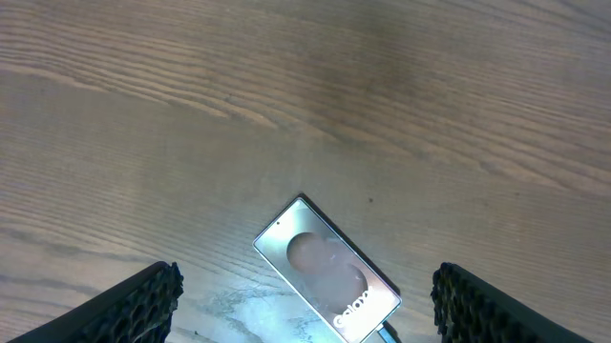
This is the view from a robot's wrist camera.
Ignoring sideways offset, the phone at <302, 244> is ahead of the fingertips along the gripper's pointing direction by 8.2 in.
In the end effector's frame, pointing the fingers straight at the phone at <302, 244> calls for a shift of 0.2 in to the left and 6.1 in down.
